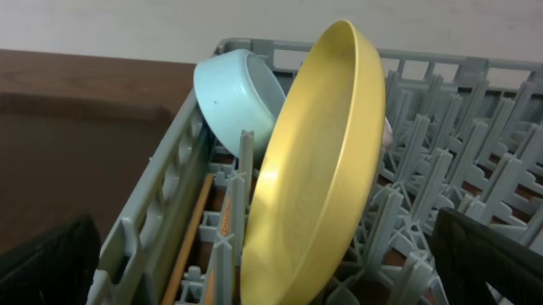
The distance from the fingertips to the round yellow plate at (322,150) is 16.3 cm.
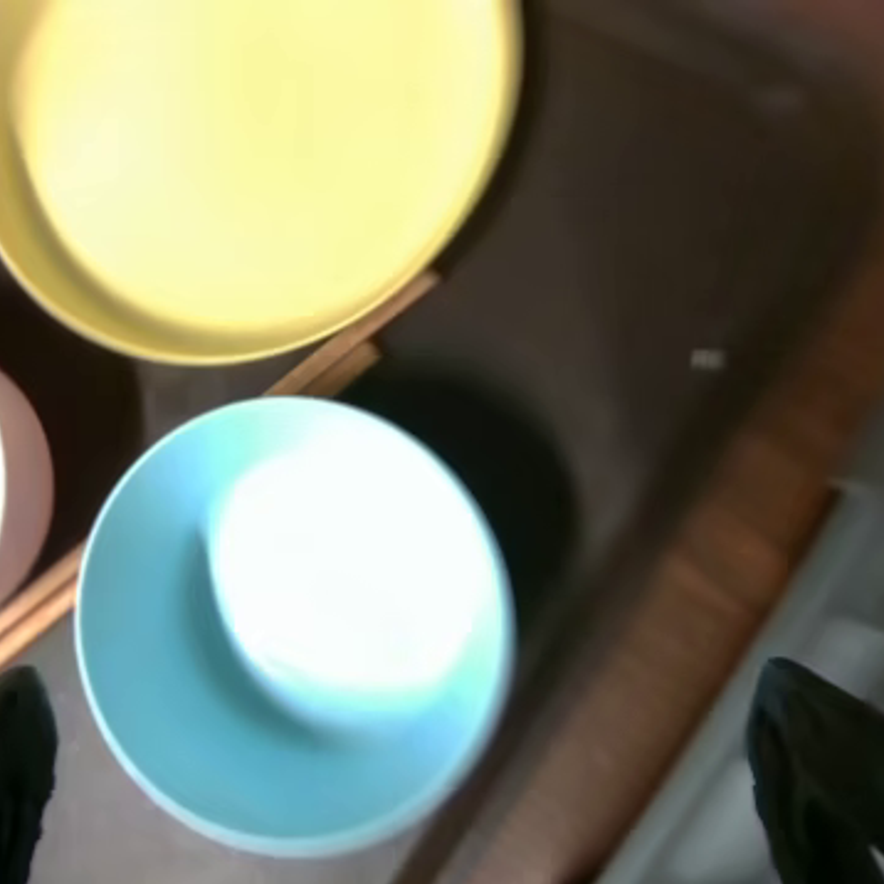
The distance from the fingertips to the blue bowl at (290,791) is 15.6 cm.
